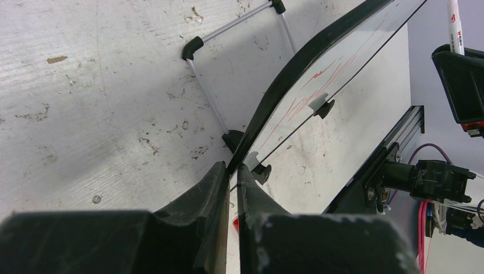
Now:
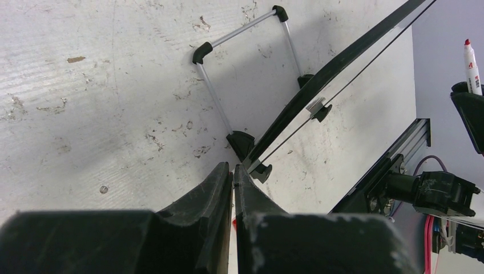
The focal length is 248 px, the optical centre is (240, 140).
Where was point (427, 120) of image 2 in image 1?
[421, 107]
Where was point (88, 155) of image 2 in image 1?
[77, 164]
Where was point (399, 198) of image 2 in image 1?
[396, 187]
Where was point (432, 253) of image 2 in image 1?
[425, 237]
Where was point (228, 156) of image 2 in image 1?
[226, 155]
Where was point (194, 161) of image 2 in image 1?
[192, 163]
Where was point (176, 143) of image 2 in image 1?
[172, 145]
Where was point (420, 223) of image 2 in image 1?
[414, 208]
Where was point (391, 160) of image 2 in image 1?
[387, 149]
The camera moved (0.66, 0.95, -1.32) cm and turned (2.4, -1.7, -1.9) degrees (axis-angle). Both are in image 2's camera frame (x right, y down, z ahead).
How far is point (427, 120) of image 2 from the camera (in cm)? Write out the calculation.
In image 1: (421, 107)
Lens distortion: small
Corrected for the turn = (421, 107) rotated by (-2.4, 1.7, 1.9) degrees = (433, 123)
Parallax in x = 433 - 427 = 6 px, too small to triangulate
Depth by eye: about 73.4 cm
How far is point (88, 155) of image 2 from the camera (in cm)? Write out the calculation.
In image 1: (77, 164)
Lens distortion: small
Corrected for the turn = (77, 164) rotated by (-2.4, 1.7, 1.9) degrees = (86, 169)
Parallax in y = 169 - 155 = 14 px
Pixels from centre = 169 - 140 = 29 px
Depth = (focal length * move down - pixels from centre * move ahead) / parallax = (248 * 0.95 - 29 * (-1.32)) / 14 = (235.6 - (-38.28)) / 14 = 273.88 / 14 = 19.6 cm
